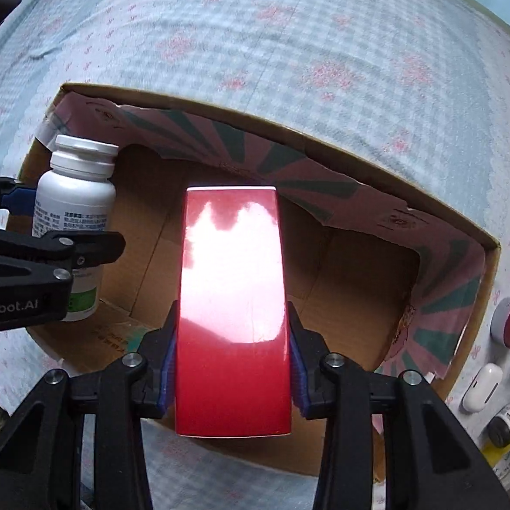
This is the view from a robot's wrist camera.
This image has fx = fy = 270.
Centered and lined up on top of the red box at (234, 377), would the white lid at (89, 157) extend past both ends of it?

no

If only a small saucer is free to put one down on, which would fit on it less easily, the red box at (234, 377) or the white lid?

the red box

